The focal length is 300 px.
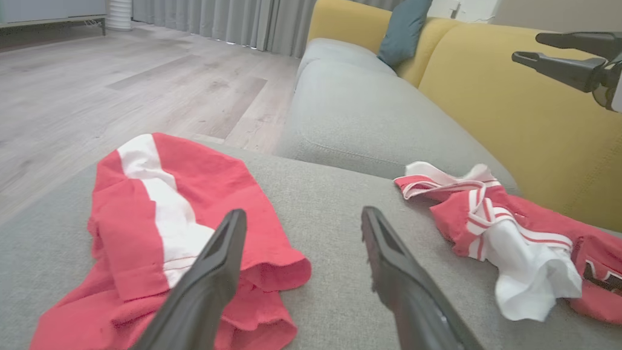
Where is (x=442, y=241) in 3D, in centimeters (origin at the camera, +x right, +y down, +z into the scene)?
(14.7, 7.5, 33.0)

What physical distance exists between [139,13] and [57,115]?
114.43 inches

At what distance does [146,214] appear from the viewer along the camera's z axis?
20.6 cm

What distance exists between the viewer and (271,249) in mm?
221

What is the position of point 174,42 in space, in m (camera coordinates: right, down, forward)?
(-1.303, -1.263, 2.823)

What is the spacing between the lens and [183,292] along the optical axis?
0.222ft

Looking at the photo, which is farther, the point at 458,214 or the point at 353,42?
the point at 353,42

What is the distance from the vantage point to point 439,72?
4.530 feet

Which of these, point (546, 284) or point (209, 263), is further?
point (546, 284)

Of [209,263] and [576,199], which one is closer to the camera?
[209,263]

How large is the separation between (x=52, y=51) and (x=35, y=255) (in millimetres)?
2318

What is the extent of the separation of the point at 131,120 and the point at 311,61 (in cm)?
89.1

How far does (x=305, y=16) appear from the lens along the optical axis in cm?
339.3

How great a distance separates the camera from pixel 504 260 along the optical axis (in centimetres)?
26.0

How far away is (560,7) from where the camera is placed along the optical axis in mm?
1183

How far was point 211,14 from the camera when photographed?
337.8cm

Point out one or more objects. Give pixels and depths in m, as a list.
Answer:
- blue pillow (407, 21): 1.742 m

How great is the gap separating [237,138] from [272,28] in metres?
2.609
